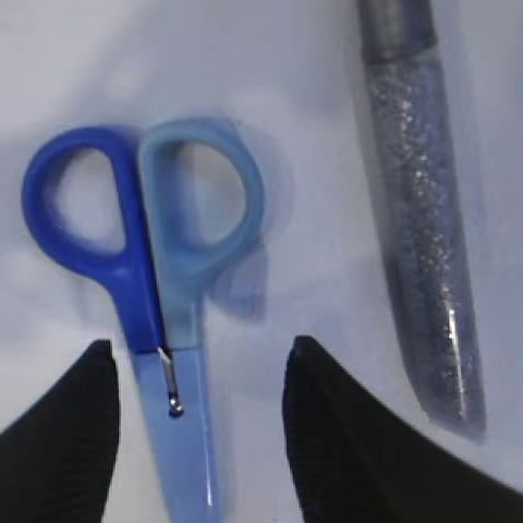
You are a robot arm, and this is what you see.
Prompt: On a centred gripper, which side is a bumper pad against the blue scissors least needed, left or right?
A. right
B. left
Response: A

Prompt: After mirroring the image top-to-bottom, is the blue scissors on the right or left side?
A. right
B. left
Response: B

